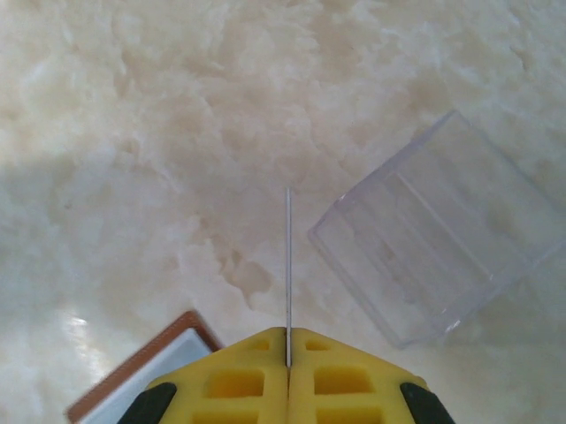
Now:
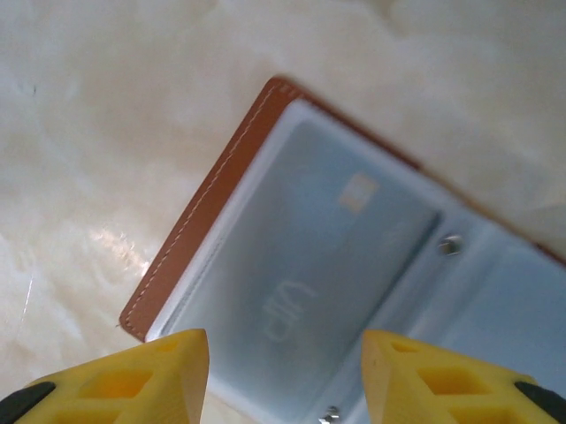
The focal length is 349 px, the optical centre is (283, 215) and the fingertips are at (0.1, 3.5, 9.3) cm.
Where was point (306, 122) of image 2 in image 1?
[191, 340]
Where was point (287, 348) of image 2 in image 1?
out of view
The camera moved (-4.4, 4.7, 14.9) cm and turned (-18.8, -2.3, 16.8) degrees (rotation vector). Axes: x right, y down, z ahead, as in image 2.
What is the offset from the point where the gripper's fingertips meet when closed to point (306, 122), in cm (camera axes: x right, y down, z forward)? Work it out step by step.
Same point in image 1: (191, 340)
Lens distortion: small
Corrected for the turn = (191, 340) rotated by (18.8, 2.3, -16.8) degrees = (232, 239)
Parallax in y = 239 - 122 = 117 px
Pixels from centre = 239 - 215 = 24 px
Depth = (focal length × move down - pixels from centre × move ahead) / parallax = (349 × 4.7 - 24 × 14.9) / 117 = (1640.3 - 357.6) / 117 = 1282.7 / 117 = 11.0 cm
Right of the camera = (x - centre x) × depth / focal length = (306 - 283) × 11.0 / 349 = 0.7 cm
Down from the camera = (y - centre y) × depth / focal length = (122 - 215) × 11.0 / 349 = -2.9 cm
Offset = (right, down, depth) - fingertips = (0.7, -2.9, 11.0) - (0.1, 3.5, 9.3) = (0.6, -6.4, 1.7) cm
If I closed now, would that point be between the fingertips? no
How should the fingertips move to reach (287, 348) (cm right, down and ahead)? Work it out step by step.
Same point in image 1: out of view, so can't triangulate
Estimated depth ≈ 11.5 cm
Right of the camera = (x - centre x) × depth / focal length = (287 - 283) × 11.5 / 349 = 0.1 cm
Down from the camera = (y - centre y) × depth / focal length = (348 - 215) × 11.5 / 349 = 4.4 cm
Offset = (right, down, depth) - fingertips = (0.1, 4.4, 11.5) - (0.1, 3.5, 9.3) = (0.0, 0.9, 2.2) cm
If I closed now, would that point be between the fingertips? no
